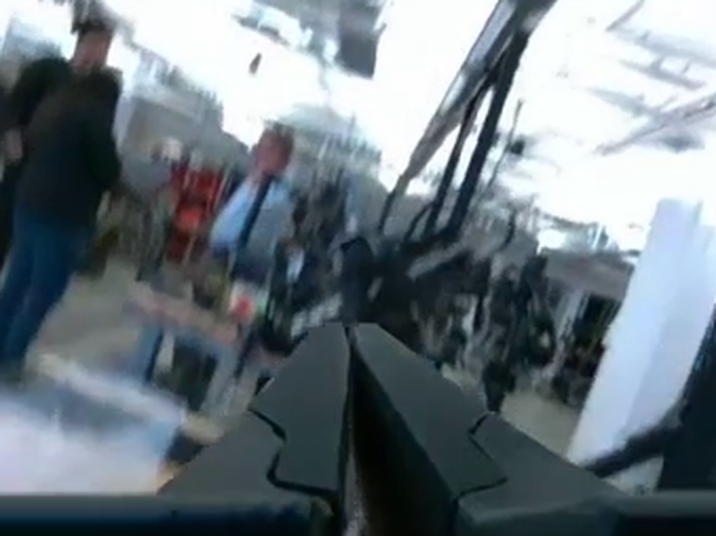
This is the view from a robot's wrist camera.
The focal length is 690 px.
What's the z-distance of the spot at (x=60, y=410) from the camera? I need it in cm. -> 77 cm
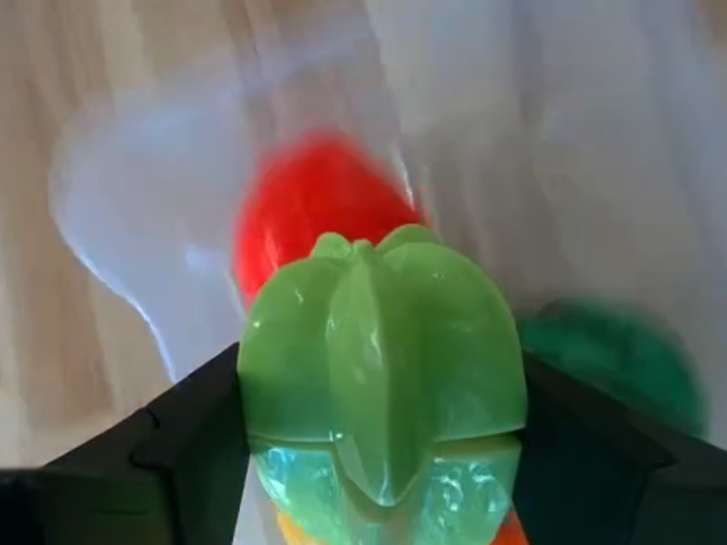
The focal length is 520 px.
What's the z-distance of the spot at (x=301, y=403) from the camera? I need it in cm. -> 8 cm
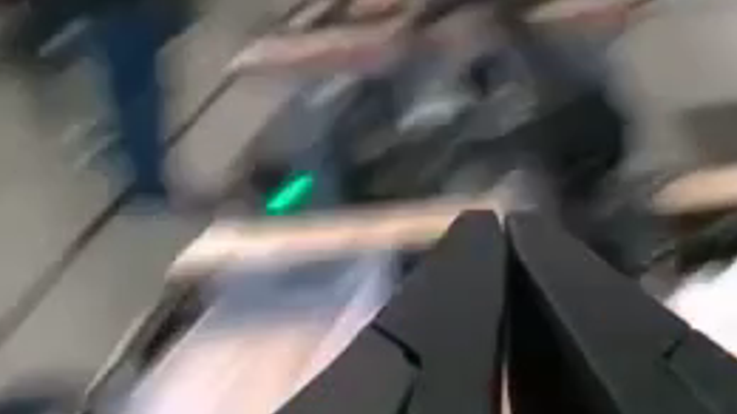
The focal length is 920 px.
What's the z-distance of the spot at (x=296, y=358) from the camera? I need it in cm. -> 75 cm
